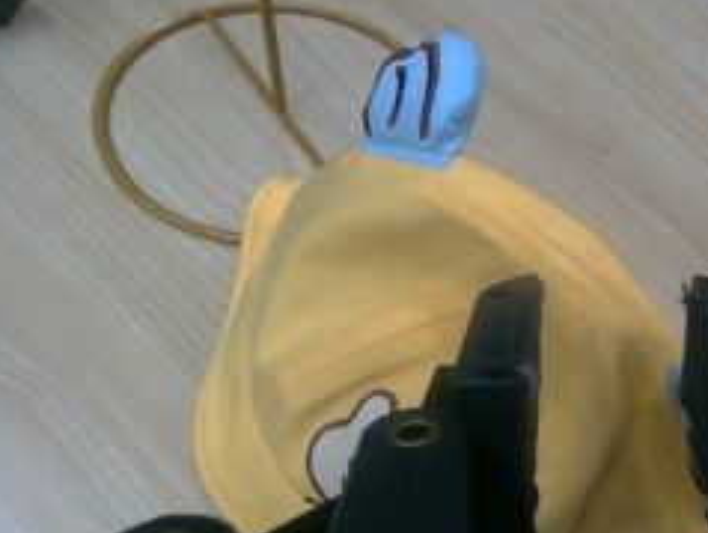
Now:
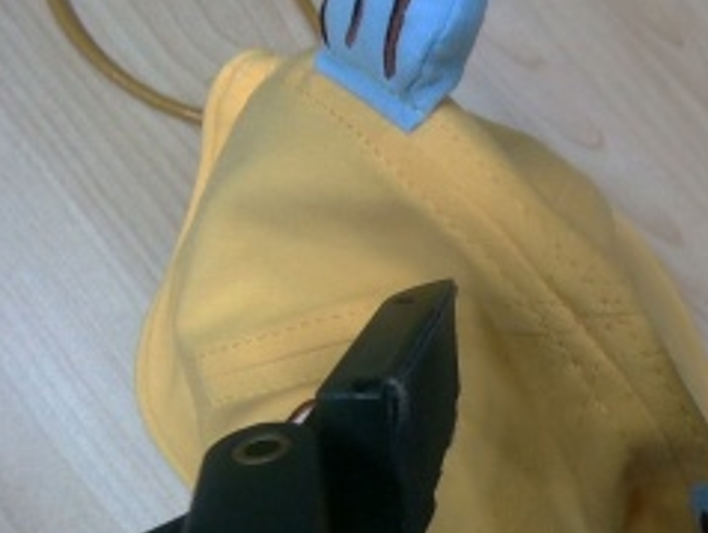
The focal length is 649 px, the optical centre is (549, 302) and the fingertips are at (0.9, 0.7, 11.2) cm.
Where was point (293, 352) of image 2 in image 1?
[357, 351]
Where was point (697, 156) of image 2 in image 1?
[634, 232]
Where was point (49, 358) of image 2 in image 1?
[110, 440]
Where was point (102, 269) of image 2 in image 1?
[154, 362]
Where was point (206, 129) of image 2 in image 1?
[245, 237]
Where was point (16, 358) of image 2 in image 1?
[81, 443]
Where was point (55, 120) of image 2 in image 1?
[110, 251]
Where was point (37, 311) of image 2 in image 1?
[99, 402]
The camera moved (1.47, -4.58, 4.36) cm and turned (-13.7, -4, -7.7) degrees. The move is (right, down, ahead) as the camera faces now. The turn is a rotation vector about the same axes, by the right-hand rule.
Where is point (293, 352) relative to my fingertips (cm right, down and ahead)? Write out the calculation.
In image 1: (357, 351)
Lens distortion: small
Corrected for the turn = (357, 351) rotated by (13.7, 4, 7.7) degrees = (409, 172)
Shift in y = 172 - 352 = -180 px
Pixels from centre = 172 - 302 = -130 px
Depth = (focal length · move down - pixels from centre · move ahead) / shift = (649 · (-4.58) - (-130) · 4.36) / (-180) = (-2972.42 - (-566.8)) / (-180) = -2405.62 / (-180) = 13.4 cm
Right of the camera = (x - centre x) · depth / focal length = (293 - 549) · 13.4 / 649 = -5.3 cm
Down from the camera = (y - centre y) · depth / focal length = (352 - 302) · 13.4 / 649 = 1.0 cm
From the fingertips = (right, down, depth) - fingertips = (-5.3, 1.0, 13.4) - (0.9, 0.7, 11.2) = (-6.2, 0.3, 2.2) cm
Between the fingers? no
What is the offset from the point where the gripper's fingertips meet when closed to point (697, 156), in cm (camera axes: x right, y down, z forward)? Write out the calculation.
In image 1: (634, 232)
Lens distortion: small
Corrected for the turn = (634, 232) rotated by (13.7, 4, 7.7) degrees = (707, 83)
Shift in y = 83 - 156 = -73 px
Pixels from centre = 83 - 302 = -219 px
Depth = (focal length · move down - pixels from centre · move ahead) / shift = (649 · (-4.58) - (-219) · 4.36) / (-73) = (-2972.42 - (-954.84)) / (-73) = -2017.58 / (-73) = 27.6 cm
Right of the camera = (x - centre x) · depth / focal length = (697 - 549) · 27.6 / 649 = 6.3 cm
Down from the camera = (y - centre y) · depth / focal length = (156 - 302) · 27.6 / 649 = -6.2 cm
From the fingertips = (right, down, depth) - fingertips = (6.3, -6.2, 27.6) - (0.9, 0.7, 11.2) = (5.4, -6.9, 16.4) cm
Between the fingers? no
